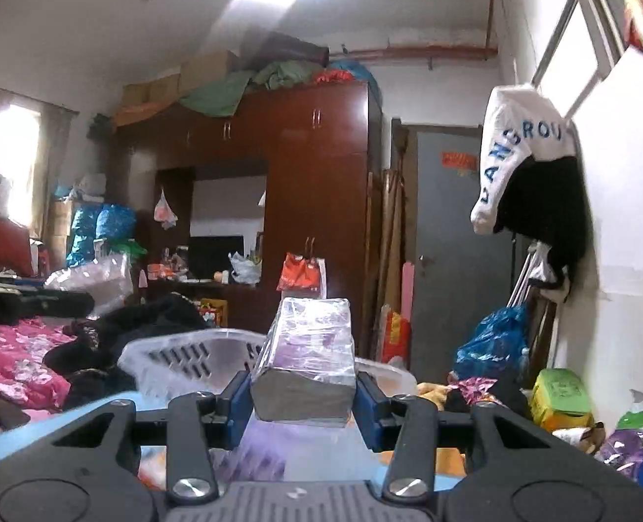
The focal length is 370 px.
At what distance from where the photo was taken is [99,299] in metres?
0.219

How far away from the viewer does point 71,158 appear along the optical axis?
325.4 centimetres

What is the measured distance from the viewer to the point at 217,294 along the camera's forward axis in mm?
2926

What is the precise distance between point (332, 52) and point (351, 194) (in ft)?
5.126

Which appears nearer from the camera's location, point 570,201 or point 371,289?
point 570,201

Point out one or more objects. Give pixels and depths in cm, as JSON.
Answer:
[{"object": "white basket", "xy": [189, 357], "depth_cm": 43.7}]

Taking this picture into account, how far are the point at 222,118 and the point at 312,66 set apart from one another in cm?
87.3

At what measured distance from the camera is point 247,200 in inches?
132.22

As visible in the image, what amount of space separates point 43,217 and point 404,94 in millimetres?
3679

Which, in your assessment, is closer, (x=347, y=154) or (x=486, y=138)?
(x=486, y=138)

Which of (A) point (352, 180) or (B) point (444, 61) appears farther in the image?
(B) point (444, 61)

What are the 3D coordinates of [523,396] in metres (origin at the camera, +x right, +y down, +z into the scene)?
(0.694, 0.442, 1.058)

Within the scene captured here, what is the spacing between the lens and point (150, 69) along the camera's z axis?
3.560m

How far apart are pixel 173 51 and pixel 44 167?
182.9 cm

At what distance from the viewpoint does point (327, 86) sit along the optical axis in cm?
262.8

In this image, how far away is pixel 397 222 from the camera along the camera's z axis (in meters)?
2.847

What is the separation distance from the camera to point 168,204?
3275 mm

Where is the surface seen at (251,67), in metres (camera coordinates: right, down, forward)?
(-0.598, -1.738, 2.925)
